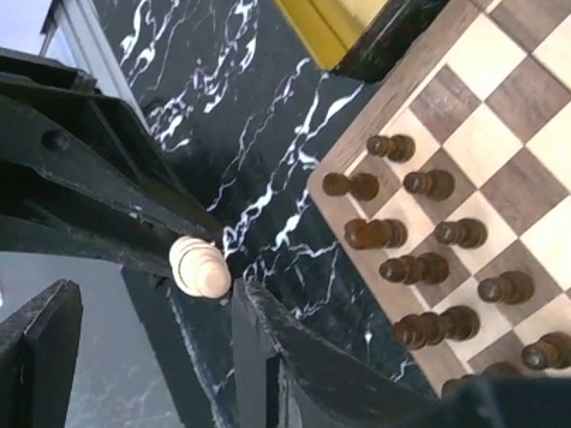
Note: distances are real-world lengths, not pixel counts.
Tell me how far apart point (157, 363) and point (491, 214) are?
357 mm

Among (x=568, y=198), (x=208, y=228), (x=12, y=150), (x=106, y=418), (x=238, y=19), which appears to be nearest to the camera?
(x=12, y=150)

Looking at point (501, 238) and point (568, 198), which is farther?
point (501, 238)

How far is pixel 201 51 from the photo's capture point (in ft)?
1.73

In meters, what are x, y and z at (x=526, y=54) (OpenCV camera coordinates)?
(0.109, -0.074, 0.303)

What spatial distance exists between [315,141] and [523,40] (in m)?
0.16

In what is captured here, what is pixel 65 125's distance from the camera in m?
0.24

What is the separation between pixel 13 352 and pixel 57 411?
0.104 feet

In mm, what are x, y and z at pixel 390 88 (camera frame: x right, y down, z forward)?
(57, -70, 356)

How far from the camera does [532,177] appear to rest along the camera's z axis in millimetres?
300

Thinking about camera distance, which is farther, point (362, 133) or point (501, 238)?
point (362, 133)

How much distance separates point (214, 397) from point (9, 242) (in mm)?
316

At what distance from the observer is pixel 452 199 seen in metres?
0.33

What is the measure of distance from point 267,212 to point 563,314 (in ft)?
0.73

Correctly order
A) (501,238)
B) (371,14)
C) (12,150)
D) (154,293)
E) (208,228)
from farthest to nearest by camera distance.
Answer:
1. (154,293)
2. (371,14)
3. (501,238)
4. (208,228)
5. (12,150)

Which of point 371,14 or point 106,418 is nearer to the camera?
point 371,14

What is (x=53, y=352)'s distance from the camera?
0.364 ft

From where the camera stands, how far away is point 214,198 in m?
0.51

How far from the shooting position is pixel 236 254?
1.595 ft

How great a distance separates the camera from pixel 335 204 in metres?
0.38

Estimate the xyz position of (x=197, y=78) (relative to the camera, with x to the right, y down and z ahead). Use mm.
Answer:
(-78, -118, 529)

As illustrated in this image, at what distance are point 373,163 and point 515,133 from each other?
0.263ft

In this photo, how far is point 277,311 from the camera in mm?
119
